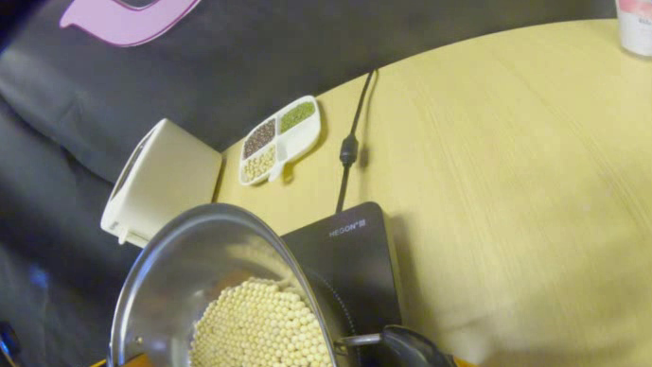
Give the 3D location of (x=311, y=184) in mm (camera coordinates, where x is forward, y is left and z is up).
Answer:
(331, 16, -1)

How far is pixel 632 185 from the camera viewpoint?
0.138 metres

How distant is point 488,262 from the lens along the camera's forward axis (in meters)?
0.175

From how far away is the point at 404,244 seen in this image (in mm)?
223

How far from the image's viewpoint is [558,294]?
0.440ft

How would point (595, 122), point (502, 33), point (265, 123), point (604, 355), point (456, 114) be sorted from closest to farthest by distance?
point (604, 355)
point (595, 122)
point (456, 114)
point (502, 33)
point (265, 123)

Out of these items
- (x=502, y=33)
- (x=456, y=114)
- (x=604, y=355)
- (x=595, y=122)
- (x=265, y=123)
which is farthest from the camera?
(x=265, y=123)

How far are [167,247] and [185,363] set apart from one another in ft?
0.413

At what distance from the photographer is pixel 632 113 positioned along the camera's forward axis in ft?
0.545

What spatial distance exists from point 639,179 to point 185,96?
617 millimetres

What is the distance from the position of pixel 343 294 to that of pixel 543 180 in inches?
7.03

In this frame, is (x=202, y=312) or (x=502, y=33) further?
(x=502, y=33)

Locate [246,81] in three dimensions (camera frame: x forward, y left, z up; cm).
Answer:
(47.8, 14.1, 19.9)

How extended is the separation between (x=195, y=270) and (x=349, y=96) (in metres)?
0.317

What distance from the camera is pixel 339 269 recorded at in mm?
197

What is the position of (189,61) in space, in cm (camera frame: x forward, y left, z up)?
(42.2, 23.3, 23.5)

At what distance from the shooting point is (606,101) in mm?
190

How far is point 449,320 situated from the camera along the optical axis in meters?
0.167

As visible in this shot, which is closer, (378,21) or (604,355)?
(604,355)

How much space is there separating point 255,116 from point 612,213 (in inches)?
21.46

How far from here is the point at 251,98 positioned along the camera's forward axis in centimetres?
51.2

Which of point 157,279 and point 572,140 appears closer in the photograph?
point 572,140

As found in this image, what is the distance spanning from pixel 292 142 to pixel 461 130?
0.222m
